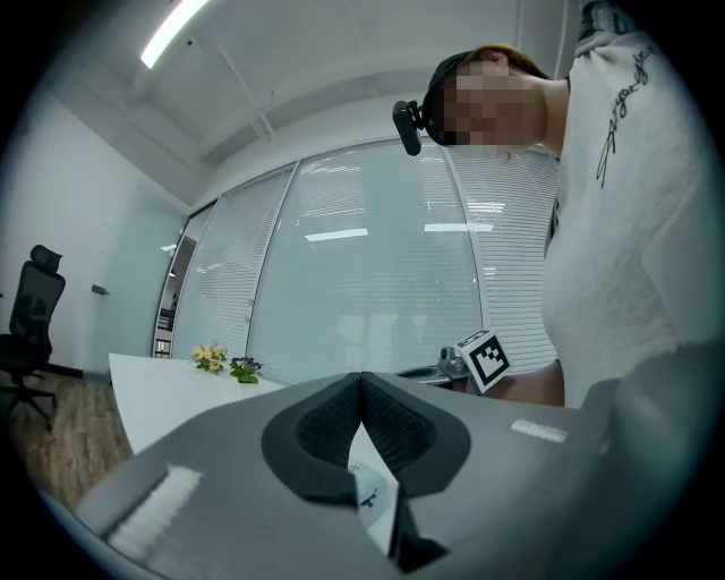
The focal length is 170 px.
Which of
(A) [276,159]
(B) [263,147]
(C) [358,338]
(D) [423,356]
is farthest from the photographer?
(B) [263,147]

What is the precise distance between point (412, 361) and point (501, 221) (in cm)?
75.9

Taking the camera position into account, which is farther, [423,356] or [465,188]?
[465,188]

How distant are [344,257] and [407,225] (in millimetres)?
330

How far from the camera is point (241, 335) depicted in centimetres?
80.5

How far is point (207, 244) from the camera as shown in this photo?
1230 millimetres

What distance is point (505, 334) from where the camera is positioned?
1.718ft

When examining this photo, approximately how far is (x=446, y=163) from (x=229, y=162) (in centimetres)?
292.4

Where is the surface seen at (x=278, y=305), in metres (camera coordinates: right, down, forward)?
(-0.431, 0.091, 0.812)

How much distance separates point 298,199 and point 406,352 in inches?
43.32

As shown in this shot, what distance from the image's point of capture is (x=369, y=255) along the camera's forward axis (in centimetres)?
76.4

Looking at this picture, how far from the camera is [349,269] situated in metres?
0.770

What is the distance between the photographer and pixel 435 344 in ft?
1.927

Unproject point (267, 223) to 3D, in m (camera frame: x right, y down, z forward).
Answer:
(-0.646, -0.434, 1.035)

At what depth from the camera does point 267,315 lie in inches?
31.90

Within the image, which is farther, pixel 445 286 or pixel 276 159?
pixel 276 159

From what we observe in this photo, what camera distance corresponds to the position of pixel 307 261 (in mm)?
845
